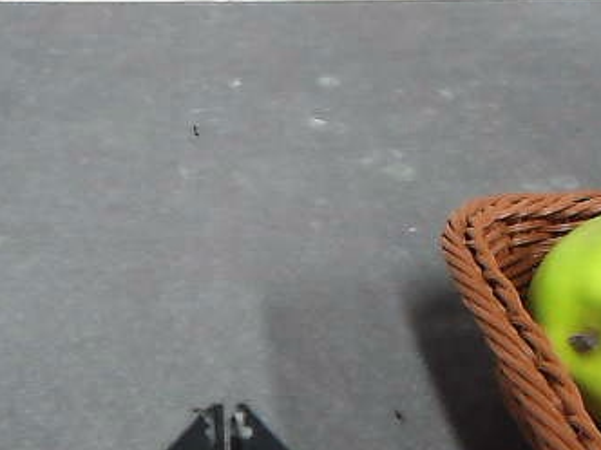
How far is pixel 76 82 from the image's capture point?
56.4 cm

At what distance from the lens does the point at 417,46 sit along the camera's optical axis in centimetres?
65.7

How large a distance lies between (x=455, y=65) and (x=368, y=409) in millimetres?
381

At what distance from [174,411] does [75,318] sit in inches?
2.80

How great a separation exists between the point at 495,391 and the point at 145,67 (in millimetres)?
379

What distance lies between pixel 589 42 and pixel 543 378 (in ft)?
1.699

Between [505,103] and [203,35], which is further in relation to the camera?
[203,35]

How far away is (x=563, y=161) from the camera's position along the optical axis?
19.32 inches

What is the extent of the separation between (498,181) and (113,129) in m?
0.229

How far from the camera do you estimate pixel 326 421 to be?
29.5 cm

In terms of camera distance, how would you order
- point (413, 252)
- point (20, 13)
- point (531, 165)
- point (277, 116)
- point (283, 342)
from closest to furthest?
point (283, 342) < point (413, 252) < point (531, 165) < point (277, 116) < point (20, 13)

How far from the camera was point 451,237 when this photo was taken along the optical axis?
289mm

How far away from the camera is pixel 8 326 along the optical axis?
12.98 inches

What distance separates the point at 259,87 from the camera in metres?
0.571

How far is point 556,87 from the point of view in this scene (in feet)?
1.940

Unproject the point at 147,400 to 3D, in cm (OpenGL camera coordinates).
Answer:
(-5.6, -6.5, -29.8)

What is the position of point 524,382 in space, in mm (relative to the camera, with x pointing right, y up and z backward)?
(60, -42, -226)

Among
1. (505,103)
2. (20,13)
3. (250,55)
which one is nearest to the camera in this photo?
(505,103)

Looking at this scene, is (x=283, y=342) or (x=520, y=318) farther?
(x=283, y=342)

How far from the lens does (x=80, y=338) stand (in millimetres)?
326

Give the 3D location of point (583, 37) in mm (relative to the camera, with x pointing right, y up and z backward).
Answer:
(224, 149, -690)

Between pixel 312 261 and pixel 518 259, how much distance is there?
10.6cm
